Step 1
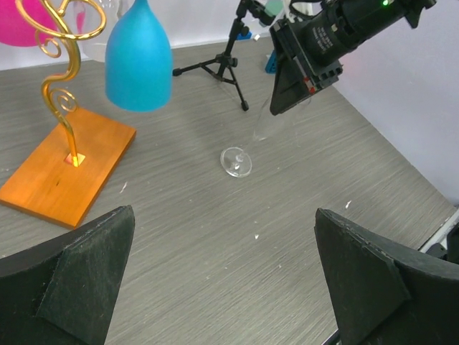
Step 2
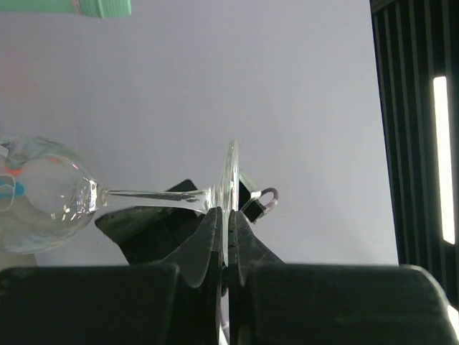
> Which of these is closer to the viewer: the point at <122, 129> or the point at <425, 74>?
point at <122, 129>
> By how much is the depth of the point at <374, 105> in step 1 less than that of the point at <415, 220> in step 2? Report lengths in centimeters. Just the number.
182.5
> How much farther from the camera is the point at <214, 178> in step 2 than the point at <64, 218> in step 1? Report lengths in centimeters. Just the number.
35.8
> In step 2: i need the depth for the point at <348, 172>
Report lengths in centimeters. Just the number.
82.9
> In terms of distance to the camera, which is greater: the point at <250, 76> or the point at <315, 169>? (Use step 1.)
point at <250, 76>
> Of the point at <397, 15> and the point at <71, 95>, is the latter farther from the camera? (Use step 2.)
nope
